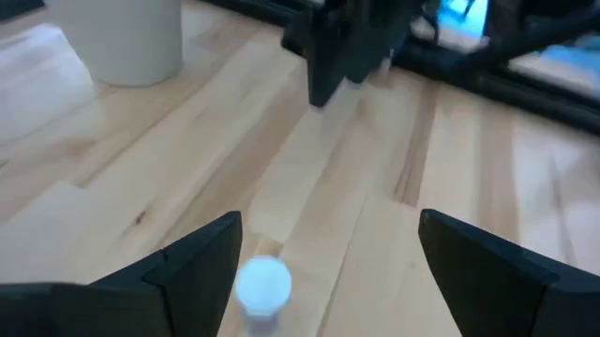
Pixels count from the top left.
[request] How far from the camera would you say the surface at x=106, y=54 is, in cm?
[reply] 27.5 centimetres
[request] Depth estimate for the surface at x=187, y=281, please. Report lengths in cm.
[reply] 6.8 centimetres
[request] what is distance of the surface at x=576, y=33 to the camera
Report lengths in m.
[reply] 0.305 metres
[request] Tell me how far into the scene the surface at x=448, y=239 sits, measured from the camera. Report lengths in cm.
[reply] 8.8 centimetres
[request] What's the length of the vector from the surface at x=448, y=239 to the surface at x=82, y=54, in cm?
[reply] 34.3 centimetres
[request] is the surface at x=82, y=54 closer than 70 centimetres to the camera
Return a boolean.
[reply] true
